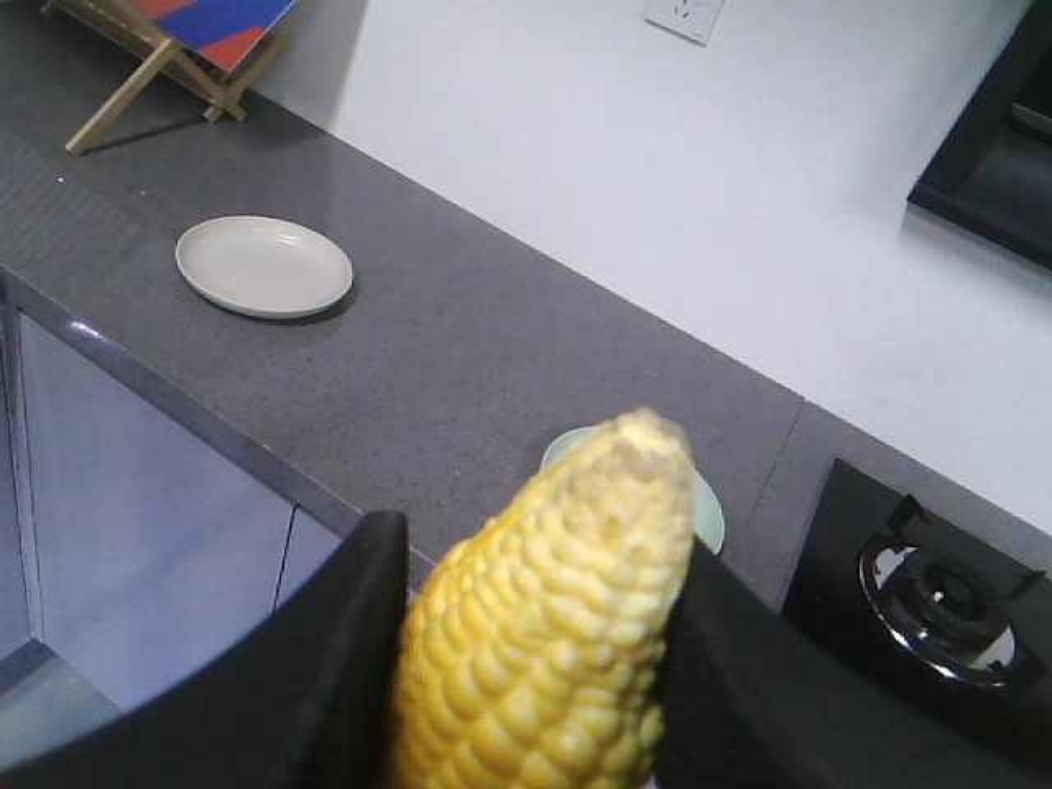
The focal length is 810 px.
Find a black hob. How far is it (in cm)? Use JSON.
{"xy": [926, 609], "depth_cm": 82.8}
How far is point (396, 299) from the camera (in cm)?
102.6
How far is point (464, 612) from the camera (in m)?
0.10
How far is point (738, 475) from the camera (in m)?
0.96
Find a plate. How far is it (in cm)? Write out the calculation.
Location: (260, 267)
Edges: (177, 257), (351, 277)
Size in pixels = sqrt((351 - 177)^2 + (277 - 257)^2) = 175 px
Actual size: about 19.5 cm
Depth = focal length * actual size / size in pixels = 810 * 19.5 / 175 = 90.3 cm
